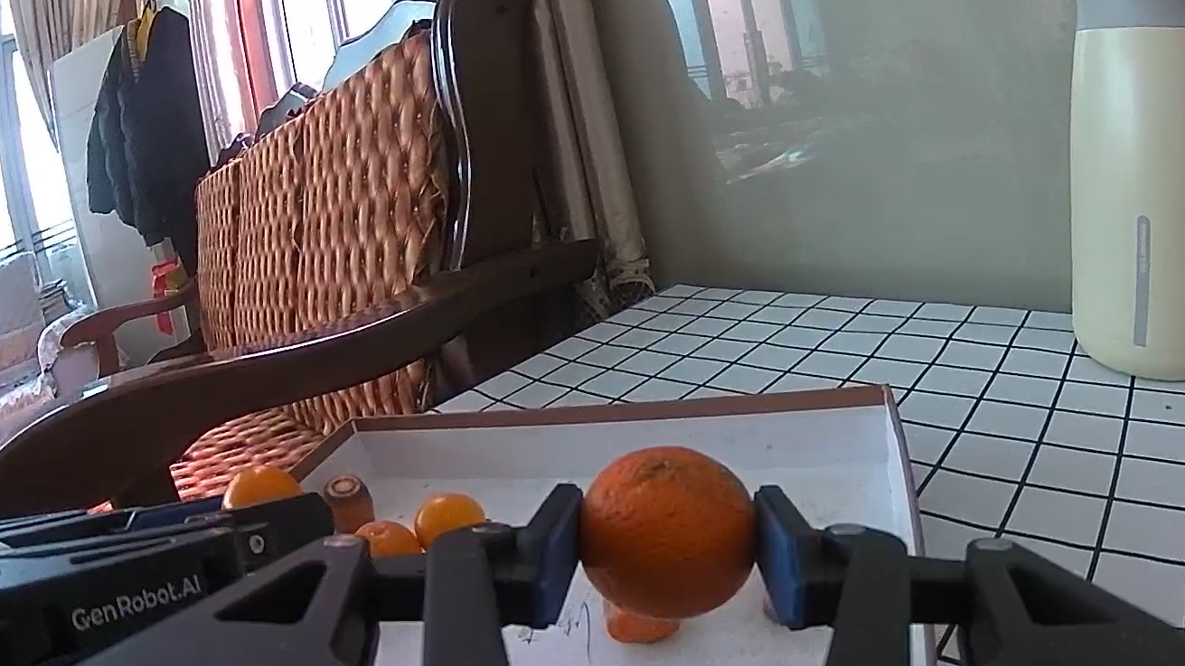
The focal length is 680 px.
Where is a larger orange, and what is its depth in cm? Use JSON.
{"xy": [667, 520], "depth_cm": 12.0}
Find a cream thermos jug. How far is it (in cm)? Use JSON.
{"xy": [1160, 125], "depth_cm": 29.3}
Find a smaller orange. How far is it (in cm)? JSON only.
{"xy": [386, 537], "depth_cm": 29.2}
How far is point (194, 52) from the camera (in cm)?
157.6
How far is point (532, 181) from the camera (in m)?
0.717
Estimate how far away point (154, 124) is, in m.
1.629
